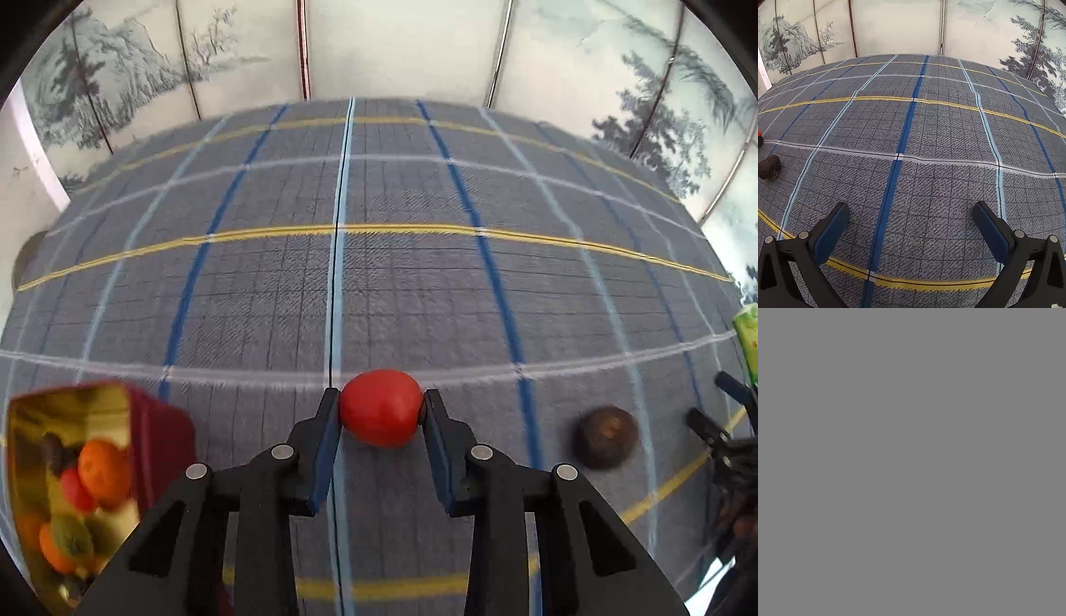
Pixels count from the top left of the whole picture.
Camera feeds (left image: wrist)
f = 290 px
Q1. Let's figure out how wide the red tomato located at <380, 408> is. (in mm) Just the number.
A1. 29

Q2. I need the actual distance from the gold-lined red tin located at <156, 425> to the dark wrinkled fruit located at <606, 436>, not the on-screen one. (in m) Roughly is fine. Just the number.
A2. 0.22

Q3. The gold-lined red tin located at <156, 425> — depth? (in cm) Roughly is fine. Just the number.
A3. 9

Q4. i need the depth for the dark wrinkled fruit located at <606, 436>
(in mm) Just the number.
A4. 108

